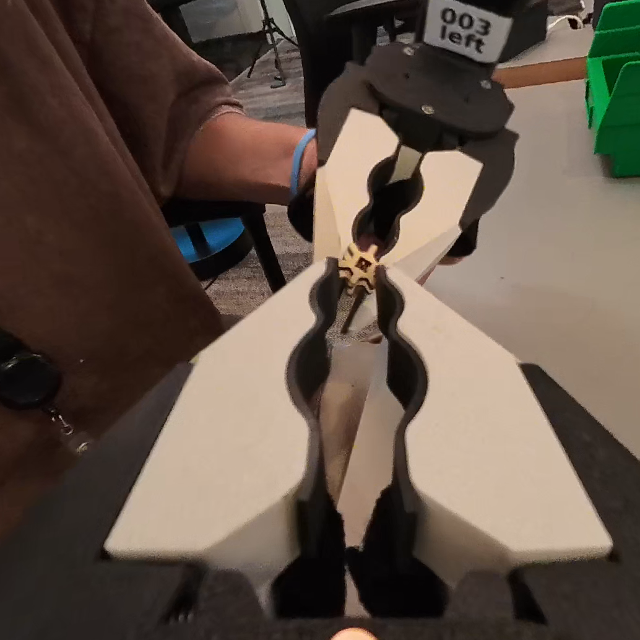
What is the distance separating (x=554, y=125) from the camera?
1.794ft

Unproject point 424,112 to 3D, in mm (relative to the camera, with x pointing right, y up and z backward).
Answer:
(48, 93, -219)

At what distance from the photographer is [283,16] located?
181.52 inches

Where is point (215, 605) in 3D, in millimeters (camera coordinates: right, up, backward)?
(-12, -33, -59)

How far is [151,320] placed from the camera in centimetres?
35.3

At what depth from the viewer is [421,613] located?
0.21 m

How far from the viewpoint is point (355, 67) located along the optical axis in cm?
23.5

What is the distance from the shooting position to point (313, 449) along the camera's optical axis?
0.08m

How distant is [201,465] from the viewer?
77 millimetres

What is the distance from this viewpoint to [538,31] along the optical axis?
0.73m

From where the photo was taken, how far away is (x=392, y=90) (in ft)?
0.73

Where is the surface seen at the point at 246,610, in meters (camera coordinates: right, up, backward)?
(-0.008, -0.033, -0.058)
